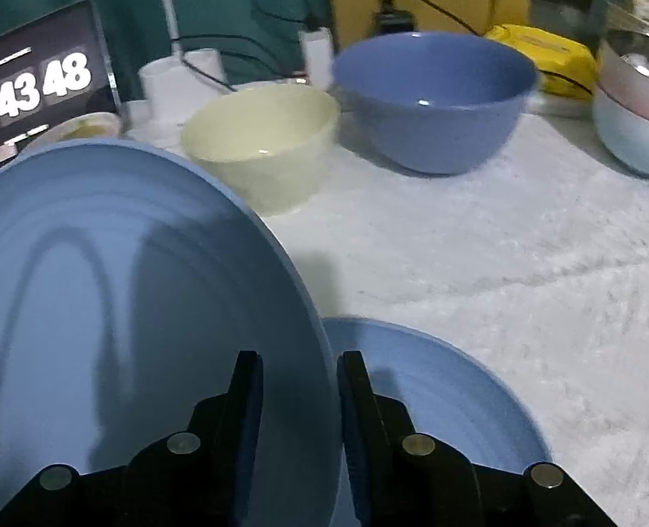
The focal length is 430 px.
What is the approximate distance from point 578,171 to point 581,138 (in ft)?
0.20

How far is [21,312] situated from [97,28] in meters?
0.41

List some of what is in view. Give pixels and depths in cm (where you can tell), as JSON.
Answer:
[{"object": "cream bowl", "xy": [262, 144]}, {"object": "blue bowl", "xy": [432, 103]}, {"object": "tablet clock", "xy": [23, 96], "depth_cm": 38.3}, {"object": "large light-blue plate", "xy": [110, 325], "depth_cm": 14.9}]

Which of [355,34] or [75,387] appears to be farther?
[355,34]

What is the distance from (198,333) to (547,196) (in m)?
0.28

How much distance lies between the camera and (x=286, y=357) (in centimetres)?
12.8

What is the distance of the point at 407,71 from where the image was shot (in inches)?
14.16

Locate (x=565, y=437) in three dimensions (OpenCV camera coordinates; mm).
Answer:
(123, 88, 178)

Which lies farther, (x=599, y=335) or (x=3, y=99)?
(x=3, y=99)

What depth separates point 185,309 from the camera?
14.4 cm

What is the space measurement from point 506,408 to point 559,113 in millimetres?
345

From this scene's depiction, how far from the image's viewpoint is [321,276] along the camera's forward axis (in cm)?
27.3

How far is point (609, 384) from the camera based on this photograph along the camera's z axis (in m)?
0.19

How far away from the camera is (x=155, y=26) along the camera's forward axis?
420mm

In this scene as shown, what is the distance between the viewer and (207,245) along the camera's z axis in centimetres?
13.8

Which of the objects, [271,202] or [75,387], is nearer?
[75,387]

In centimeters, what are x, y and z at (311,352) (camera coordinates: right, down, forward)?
(-0.4, 2.5, 11.8)

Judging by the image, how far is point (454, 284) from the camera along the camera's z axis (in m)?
0.26
